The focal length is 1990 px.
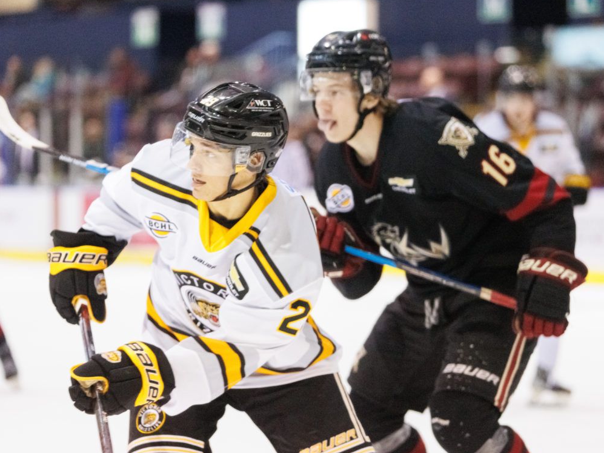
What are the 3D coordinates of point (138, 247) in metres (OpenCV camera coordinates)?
(-1.50, 0.19, 18.32)

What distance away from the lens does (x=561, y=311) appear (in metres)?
4.58

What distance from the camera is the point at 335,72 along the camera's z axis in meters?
5.15

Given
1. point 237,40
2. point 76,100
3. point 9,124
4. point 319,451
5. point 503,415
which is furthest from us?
point 237,40

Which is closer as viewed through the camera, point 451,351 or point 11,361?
point 451,351

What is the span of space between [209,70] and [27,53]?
22.3 feet

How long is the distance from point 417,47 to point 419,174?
18.0 meters

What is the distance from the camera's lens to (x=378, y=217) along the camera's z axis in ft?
17.2

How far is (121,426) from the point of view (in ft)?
24.2

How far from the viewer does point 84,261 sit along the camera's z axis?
4.60 metres

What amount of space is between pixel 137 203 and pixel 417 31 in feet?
65.2

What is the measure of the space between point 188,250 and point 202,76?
61.3ft

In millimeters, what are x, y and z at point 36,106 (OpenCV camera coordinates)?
(-2789, -1257, 20954)

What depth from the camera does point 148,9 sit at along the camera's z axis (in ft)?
91.0

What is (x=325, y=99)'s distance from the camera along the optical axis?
16.9 ft

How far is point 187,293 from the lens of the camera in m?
4.33

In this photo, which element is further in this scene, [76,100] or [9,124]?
[76,100]

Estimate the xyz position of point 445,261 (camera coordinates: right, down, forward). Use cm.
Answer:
(38, 9, 525)

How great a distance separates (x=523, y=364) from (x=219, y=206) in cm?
106

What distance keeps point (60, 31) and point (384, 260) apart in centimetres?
2404

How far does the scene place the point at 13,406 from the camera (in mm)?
8062

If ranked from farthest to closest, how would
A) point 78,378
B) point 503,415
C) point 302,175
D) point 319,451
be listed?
1. point 302,175
2. point 503,415
3. point 319,451
4. point 78,378

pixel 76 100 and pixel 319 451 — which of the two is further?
pixel 76 100
